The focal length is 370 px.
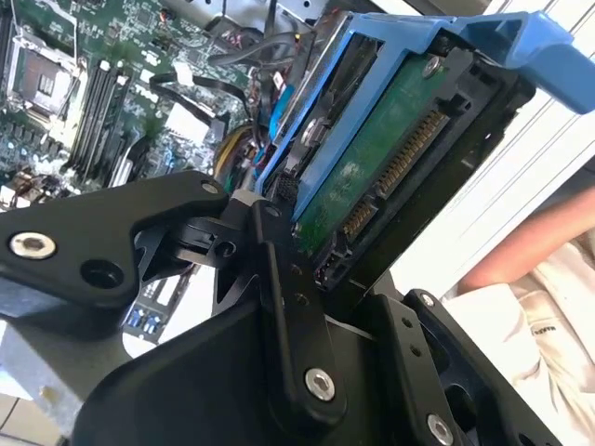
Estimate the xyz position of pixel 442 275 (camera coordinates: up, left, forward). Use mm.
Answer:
(-81, -224, 562)

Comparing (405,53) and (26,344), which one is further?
(405,53)

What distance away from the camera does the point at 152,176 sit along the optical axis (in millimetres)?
459

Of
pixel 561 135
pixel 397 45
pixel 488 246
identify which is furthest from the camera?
pixel 488 246

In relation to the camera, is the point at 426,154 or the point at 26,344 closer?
the point at 26,344

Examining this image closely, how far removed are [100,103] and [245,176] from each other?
0.187m

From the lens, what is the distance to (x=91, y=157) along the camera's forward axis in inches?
17.06

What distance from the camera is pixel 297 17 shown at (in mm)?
301

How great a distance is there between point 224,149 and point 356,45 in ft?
0.760

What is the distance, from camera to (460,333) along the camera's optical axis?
0.352 feet

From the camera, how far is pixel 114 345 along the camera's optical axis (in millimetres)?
67

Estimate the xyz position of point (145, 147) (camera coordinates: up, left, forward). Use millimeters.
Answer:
(84, 169, 409)

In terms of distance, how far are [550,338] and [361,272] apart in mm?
670

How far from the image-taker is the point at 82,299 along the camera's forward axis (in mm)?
60

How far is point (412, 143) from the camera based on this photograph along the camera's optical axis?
92 mm

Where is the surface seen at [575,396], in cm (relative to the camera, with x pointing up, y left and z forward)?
(-27.0, -43.4, 56.6)

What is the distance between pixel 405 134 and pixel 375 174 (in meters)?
0.013

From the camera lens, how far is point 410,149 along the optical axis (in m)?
0.093

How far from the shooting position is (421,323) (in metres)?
0.111

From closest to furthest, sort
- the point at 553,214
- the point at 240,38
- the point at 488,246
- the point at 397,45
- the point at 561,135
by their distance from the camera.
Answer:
the point at 397,45 → the point at 240,38 → the point at 561,135 → the point at 488,246 → the point at 553,214

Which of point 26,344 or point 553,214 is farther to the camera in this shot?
point 553,214

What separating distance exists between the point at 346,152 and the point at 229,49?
0.317 metres

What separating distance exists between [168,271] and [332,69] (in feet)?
0.386
